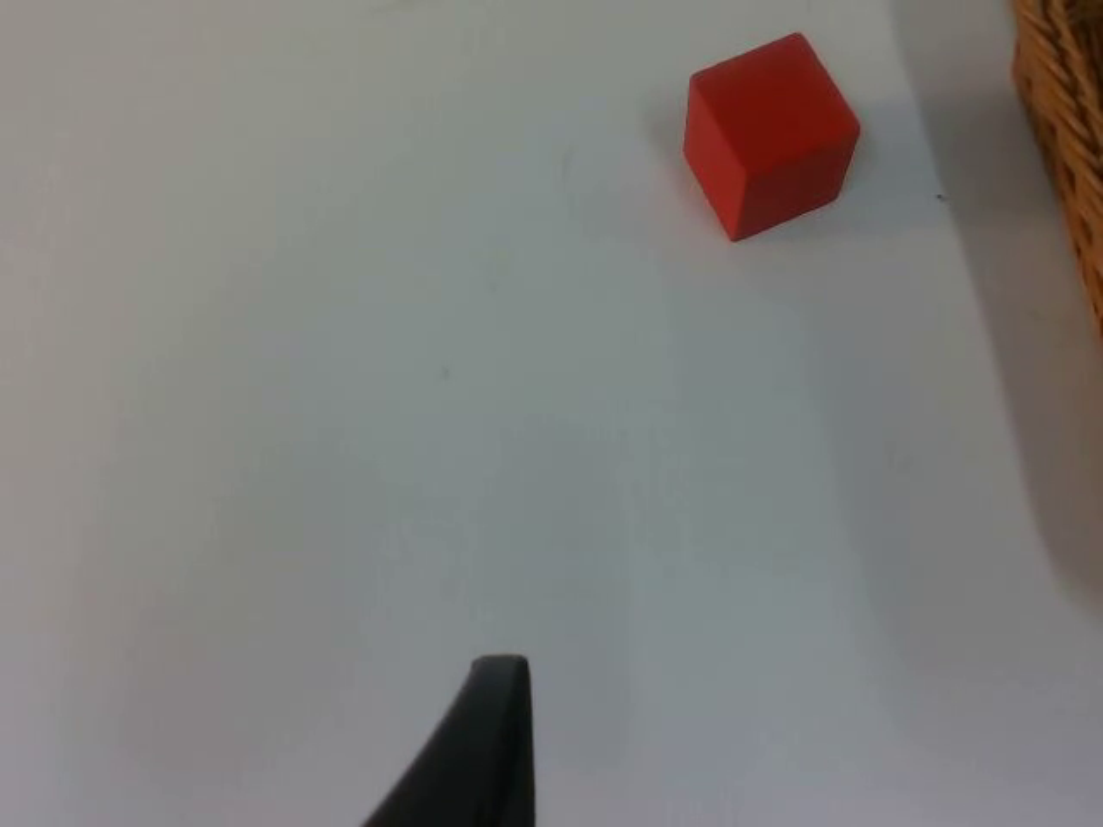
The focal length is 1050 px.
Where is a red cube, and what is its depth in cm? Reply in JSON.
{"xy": [771, 133], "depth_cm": 39.1}
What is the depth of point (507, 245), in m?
0.435
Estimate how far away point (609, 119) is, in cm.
45.5
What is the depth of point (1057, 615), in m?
0.367
